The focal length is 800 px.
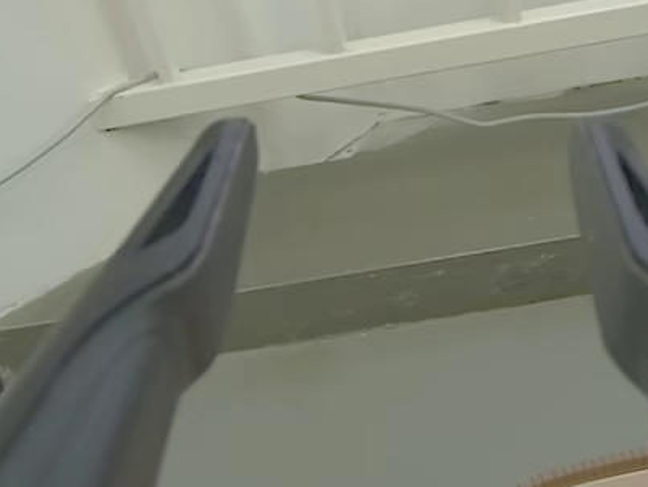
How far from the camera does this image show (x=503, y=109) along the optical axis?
41.16 inches

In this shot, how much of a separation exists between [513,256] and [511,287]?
3.7cm

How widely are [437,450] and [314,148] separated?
46.9 cm

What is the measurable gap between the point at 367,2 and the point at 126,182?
15.46 inches

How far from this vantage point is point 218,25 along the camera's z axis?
3.029 ft

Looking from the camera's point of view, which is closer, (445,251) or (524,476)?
(524,476)

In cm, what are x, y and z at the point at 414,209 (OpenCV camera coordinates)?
(10.2, -3.9, 88.5)

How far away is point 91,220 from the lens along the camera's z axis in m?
0.914

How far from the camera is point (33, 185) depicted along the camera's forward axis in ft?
2.789

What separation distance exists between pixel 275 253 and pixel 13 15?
361mm

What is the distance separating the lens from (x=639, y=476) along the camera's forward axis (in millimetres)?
498

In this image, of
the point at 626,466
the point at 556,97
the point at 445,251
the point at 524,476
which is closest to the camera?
the point at 626,466

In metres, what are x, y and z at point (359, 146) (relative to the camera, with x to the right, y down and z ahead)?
(0.048, -0.129, 1.043)

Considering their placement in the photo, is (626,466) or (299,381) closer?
(626,466)

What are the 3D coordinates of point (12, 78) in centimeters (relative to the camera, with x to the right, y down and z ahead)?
(-31.1, -16.5, 79.1)

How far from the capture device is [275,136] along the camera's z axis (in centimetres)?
102.3

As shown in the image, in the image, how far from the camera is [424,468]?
0.702m

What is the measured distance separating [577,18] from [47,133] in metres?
0.567

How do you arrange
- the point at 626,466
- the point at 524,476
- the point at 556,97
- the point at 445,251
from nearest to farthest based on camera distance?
the point at 626,466 → the point at 524,476 → the point at 445,251 → the point at 556,97

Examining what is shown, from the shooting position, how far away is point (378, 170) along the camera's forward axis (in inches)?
38.44

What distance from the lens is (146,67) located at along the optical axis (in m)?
0.858

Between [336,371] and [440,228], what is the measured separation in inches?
7.13
